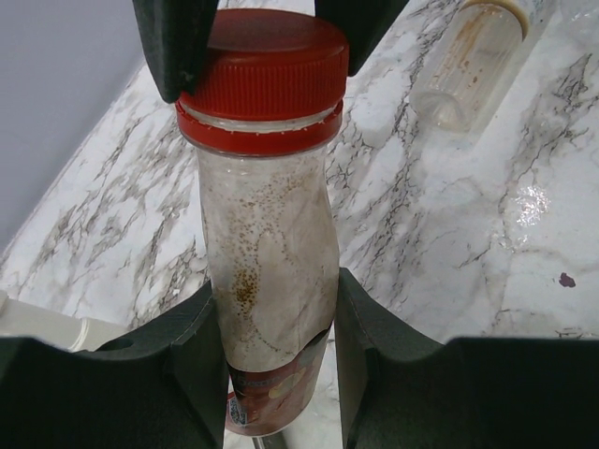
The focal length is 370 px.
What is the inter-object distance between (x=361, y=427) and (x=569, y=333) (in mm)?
212

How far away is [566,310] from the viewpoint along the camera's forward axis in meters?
0.22

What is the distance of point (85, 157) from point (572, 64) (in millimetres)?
562

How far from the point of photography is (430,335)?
0.827 ft

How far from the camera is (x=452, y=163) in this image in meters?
0.28

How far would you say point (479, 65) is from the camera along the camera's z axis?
0.25 metres

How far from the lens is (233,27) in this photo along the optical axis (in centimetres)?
7.8

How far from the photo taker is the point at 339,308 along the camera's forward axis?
102mm

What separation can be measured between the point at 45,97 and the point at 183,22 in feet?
1.83

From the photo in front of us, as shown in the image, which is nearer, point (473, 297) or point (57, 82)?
point (473, 297)

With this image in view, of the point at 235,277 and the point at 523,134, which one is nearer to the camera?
the point at 235,277

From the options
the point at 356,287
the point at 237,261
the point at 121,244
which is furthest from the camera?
the point at 121,244

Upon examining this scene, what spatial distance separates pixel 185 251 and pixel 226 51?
327 millimetres

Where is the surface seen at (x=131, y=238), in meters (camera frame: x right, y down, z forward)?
(-0.195, 0.010, 0.416)

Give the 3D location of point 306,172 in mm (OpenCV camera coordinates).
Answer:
(1, -14, 91)

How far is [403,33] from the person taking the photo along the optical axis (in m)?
0.34

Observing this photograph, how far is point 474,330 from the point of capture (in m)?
0.24

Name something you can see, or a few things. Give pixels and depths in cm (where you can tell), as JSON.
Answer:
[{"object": "clear bottle", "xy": [267, 281]}, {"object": "red cap", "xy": [264, 70], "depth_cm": 6.8}]
